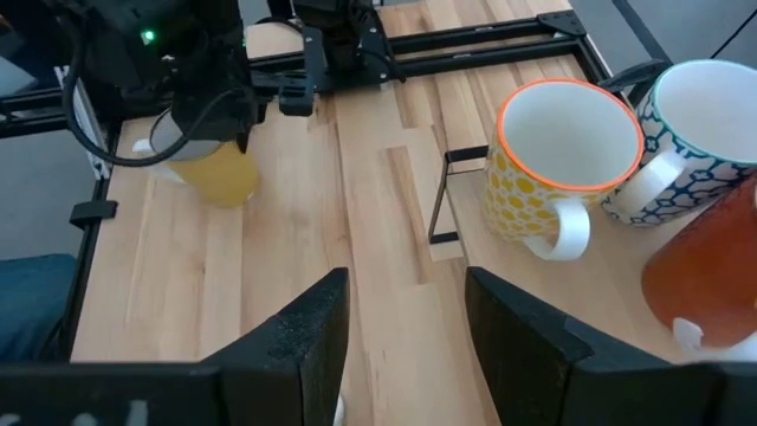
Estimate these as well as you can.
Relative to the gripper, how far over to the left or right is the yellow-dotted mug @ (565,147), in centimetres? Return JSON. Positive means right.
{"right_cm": 12}
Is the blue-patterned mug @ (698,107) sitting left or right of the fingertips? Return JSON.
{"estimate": "right"}
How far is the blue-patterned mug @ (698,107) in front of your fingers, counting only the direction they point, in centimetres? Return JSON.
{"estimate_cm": 16}
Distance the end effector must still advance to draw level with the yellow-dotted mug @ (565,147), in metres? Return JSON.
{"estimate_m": 0.17}
